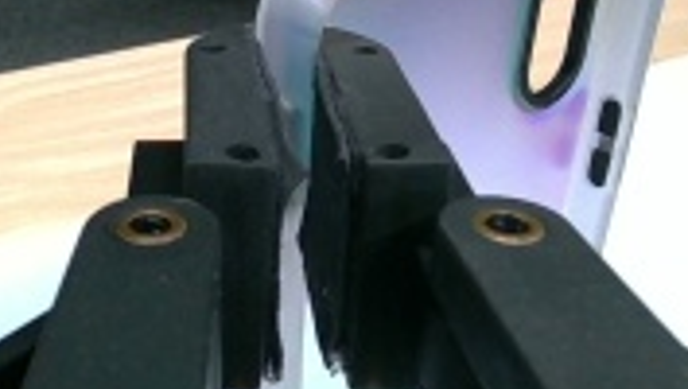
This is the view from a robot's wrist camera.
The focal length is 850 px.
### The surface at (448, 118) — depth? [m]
0.167

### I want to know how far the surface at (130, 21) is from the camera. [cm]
134.5

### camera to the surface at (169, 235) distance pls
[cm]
7.4

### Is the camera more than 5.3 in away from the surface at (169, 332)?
No

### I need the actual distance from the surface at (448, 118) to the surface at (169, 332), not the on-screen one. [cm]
11.2

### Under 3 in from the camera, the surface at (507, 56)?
No

